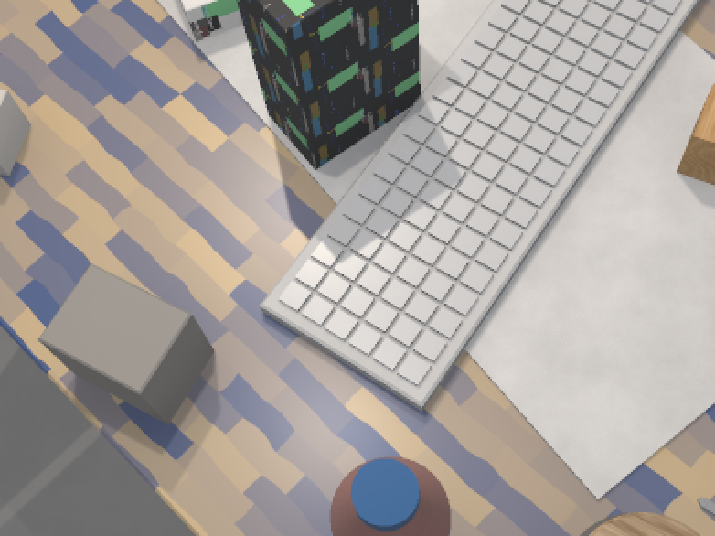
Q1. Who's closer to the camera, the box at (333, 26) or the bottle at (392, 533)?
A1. bottle

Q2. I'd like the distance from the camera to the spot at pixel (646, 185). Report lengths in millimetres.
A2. 671

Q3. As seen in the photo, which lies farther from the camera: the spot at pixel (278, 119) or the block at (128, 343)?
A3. spot at pixel (278, 119)

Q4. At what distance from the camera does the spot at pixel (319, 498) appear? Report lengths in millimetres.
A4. 597

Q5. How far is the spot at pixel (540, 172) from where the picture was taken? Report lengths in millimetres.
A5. 665

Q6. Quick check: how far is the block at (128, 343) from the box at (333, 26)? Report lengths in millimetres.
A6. 226

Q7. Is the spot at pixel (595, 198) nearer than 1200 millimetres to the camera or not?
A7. yes

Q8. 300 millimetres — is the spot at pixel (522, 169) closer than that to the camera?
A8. no

